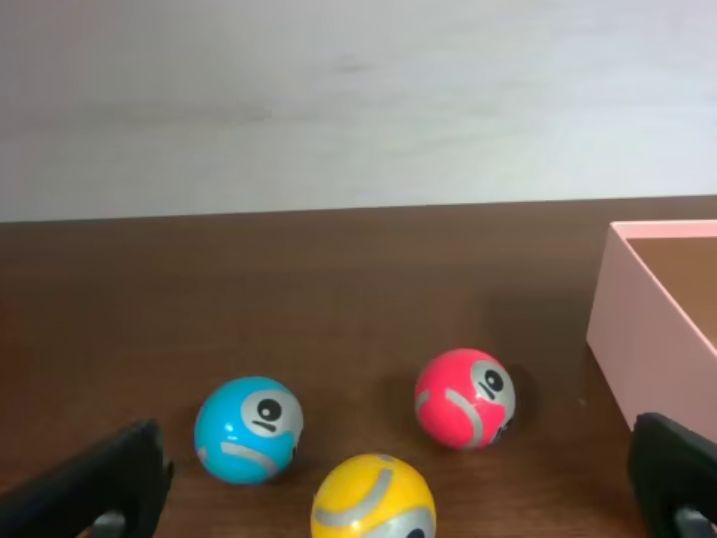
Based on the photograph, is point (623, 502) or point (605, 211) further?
point (605, 211)

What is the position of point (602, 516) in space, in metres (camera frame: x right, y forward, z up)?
(0.131, 0.248, -0.133)

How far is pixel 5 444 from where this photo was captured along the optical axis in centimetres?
33.7

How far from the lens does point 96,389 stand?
0.375 m

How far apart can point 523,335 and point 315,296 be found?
0.190 m

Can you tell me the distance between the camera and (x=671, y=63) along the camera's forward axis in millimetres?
513

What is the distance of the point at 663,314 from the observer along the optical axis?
0.781ft

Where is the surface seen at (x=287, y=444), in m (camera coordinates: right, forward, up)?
(-0.038, 0.265, -0.095)

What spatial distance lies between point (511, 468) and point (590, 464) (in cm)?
4.8

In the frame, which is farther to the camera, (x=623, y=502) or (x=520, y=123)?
(x=520, y=123)

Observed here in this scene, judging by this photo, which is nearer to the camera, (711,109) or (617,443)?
(617,443)

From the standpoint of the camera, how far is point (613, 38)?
1.658 feet

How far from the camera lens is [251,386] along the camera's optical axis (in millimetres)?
273

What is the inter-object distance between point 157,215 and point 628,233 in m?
0.559

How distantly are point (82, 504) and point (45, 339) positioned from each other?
1.402 feet

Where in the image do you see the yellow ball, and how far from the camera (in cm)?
(374, 498), 20.9 cm

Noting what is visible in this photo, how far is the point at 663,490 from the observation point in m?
0.079

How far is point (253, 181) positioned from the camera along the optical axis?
61.9cm
